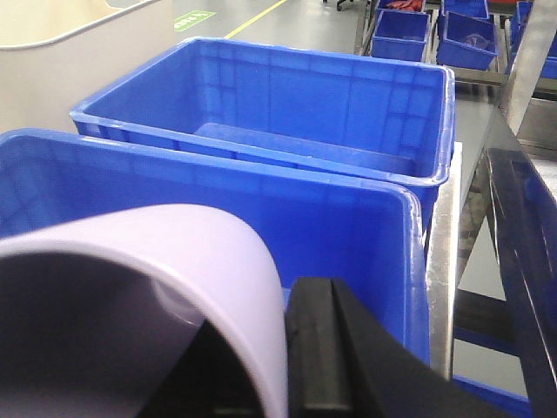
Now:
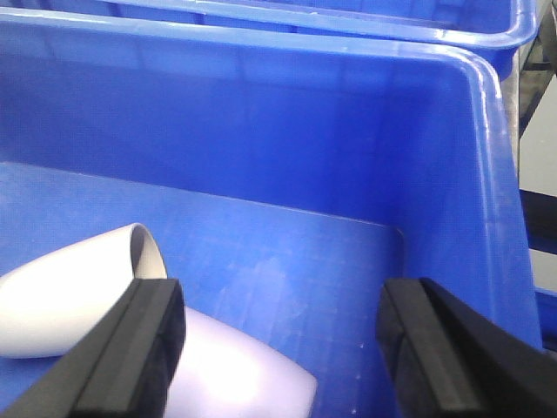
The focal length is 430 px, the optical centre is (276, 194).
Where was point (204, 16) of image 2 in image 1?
[237, 153]
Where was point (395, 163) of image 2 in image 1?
[362, 256]
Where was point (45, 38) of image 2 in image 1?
[131, 161]
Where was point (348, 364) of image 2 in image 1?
hidden
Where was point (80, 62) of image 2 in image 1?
[151, 177]
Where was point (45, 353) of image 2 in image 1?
hidden
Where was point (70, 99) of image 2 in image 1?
[136, 200]
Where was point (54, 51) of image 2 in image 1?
[135, 169]
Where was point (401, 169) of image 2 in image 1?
[366, 261]
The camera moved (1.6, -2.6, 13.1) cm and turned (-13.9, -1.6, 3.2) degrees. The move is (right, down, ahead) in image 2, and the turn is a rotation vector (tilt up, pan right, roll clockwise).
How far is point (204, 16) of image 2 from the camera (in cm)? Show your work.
Same point in image 1: (237, 153)
Lens distortion: small
With the camera's turn undone = (237, 153) rotated by (13.9, 1.6, -3.2) degrees = (242, 45)
Shift in x = 242 − 204 = 38 px
Pixels from centre = 242 − 276 = -34 px
Depth = (focal length × move right − pixels from centre × move ahead) ÷ shift = (430 × 1.6 − (-34) × 13.1) ÷ 38 = (688 − (-445.4)) ÷ 38 = 1133.4 ÷ 38 = 29.8 cm
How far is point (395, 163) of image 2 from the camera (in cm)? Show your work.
Same point in image 1: (362, 256)
Lens distortion: small
With the camera's turn undone = (362, 256) rotated by (13.9, 1.6, -3.2) degrees = (375, 146)
Shift in x = 375 − 395 = -20 px
Pixels from centre = 375 − 276 = 99 px
Depth = (focal length × move right − pixels from centre × move ahead) ÷ shift = (430 × 1.6 − 99 × 13.1) ÷ (-20) = (688 − 1296.9) ÷ (-20) = -608.9 ÷ (-20) = 30.4 cm
